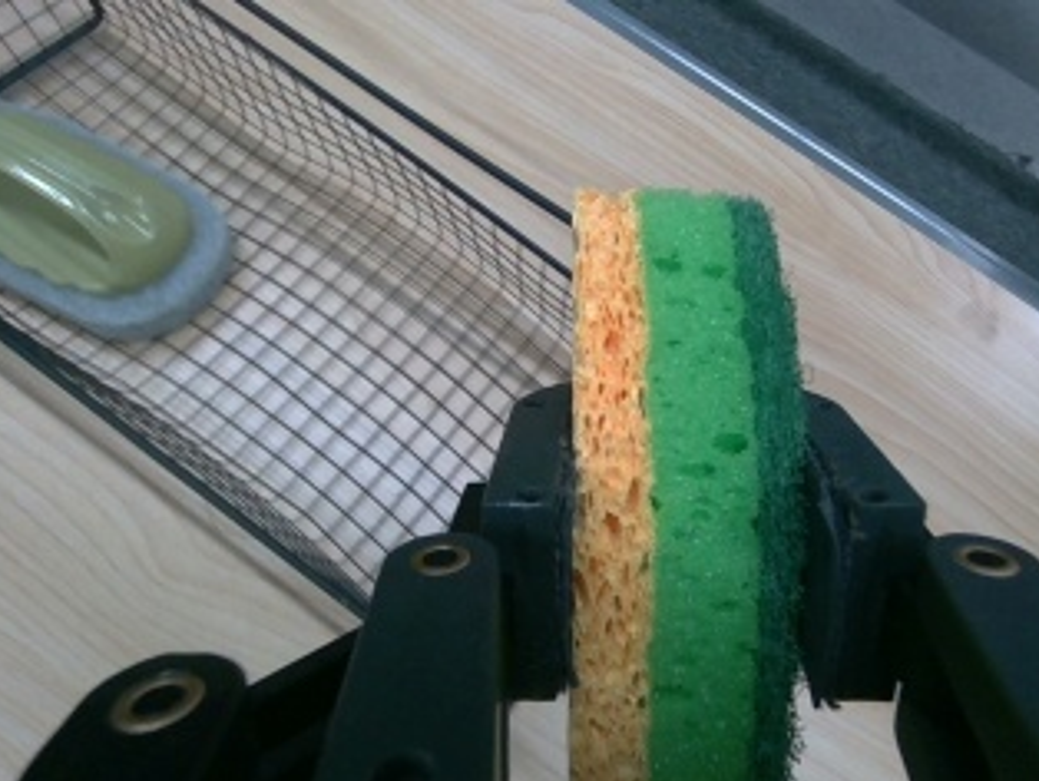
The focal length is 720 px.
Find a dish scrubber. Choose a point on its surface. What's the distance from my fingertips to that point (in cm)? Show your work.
Where the fingertips would meet: at (667, 438), depth ≈ 11.2 cm
Dish scrubber: at (47, 213), depth ≈ 29.3 cm
Ahead = object depth - fingertip depth = 29.3 - 11.2 = 18.1 cm
Right of the fingertips ≈ -24.0 cm
Down from the fingertips ≈ -8.2 cm
Distance = sqrt(ahead^2 + right^2 + down^2) = sqrt(18.1^2 + (-24.0)^2 + (-8.2)^2) = 31.2 cm
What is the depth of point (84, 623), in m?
0.28
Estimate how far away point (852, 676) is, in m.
0.08
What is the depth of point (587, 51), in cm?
42.0
